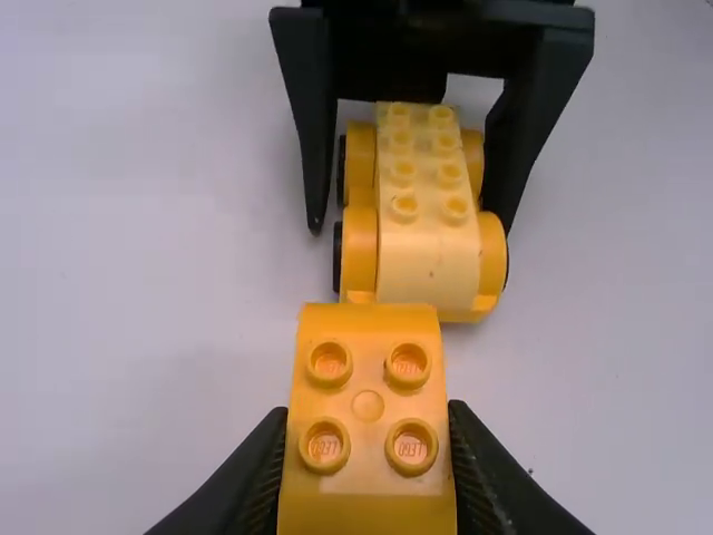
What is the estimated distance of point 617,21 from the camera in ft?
1.024

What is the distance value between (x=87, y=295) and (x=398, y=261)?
116 mm

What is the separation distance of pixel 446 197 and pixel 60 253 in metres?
0.149

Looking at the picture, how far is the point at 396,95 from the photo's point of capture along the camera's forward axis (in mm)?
203

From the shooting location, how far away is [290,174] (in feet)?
0.658

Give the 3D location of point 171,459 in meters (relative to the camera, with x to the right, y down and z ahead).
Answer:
(-0.059, 0.057, 0.130)

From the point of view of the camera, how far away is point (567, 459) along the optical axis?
0.138 m

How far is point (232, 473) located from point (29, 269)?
0.492ft

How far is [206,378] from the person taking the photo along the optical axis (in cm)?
14.4

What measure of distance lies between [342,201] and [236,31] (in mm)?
160

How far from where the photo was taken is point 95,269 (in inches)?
6.52

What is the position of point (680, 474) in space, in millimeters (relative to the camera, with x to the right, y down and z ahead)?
(100, 65, 138)

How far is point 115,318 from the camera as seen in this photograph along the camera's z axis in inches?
6.08

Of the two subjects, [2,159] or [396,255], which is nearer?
[396,255]

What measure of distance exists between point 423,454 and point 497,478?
0.069ft

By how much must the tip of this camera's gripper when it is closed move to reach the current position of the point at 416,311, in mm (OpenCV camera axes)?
(11, -25, 6)

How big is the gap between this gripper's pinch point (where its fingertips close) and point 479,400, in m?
0.065

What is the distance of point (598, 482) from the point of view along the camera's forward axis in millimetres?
134

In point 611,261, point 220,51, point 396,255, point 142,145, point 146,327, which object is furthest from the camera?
point 220,51

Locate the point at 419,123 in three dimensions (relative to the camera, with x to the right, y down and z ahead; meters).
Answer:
(0.020, -0.056, 0.163)

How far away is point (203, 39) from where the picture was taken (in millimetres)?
260

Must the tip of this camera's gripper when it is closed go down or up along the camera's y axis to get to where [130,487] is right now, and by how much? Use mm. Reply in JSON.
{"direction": "down", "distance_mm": 28}

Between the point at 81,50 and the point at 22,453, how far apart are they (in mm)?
224

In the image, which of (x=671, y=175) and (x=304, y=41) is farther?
(x=671, y=175)

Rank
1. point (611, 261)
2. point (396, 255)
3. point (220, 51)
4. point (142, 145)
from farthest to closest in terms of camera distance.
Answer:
1. point (220, 51)
2. point (142, 145)
3. point (611, 261)
4. point (396, 255)

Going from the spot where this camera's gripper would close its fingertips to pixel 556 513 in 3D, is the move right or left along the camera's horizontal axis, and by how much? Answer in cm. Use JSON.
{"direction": "right", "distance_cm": 2.4}

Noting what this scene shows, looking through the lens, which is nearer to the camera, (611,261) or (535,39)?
(535,39)
